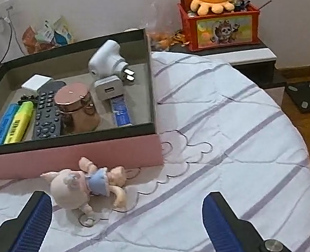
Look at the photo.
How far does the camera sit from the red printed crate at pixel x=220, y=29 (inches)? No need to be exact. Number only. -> 40
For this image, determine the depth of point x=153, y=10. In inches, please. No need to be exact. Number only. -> 41
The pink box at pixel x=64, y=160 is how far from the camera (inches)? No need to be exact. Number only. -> 10
